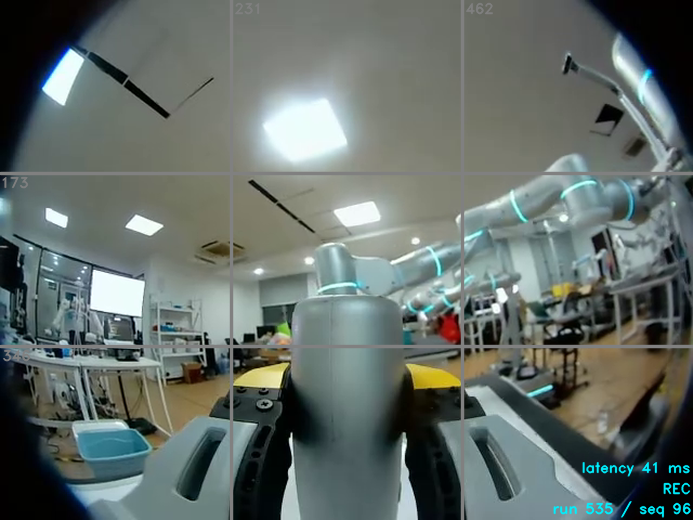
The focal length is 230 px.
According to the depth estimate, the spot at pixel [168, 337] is 11 feet from the camera.
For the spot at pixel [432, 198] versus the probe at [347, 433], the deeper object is the spot at pixel [432, 198].
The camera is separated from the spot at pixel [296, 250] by 15 feet.
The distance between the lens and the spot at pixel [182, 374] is 10 feet.
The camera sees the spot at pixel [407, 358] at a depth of 5 feet.
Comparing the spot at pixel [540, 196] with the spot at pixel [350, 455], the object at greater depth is the spot at pixel [540, 196].
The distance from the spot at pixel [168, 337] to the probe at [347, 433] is 16 feet.
